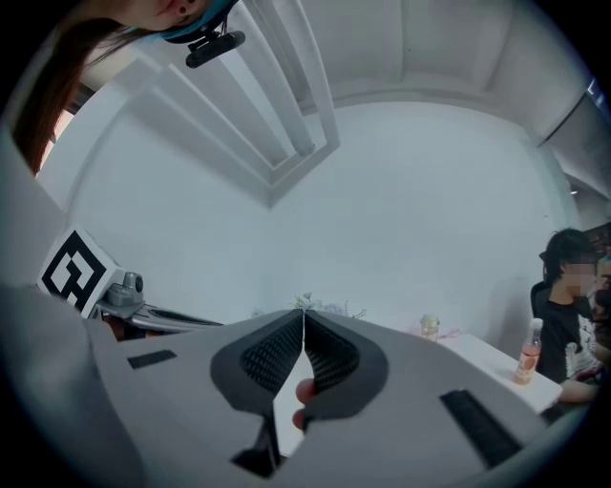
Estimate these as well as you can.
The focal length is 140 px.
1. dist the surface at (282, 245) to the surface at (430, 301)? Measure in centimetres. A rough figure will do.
Approx. 89 cm.
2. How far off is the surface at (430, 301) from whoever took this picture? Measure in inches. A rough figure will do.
Approx. 22 in.
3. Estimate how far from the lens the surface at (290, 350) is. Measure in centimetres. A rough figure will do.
Approx. 9 cm.
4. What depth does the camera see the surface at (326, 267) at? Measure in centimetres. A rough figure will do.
Approx. 78 cm.
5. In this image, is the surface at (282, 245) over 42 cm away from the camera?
Yes.
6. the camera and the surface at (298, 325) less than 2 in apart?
No.
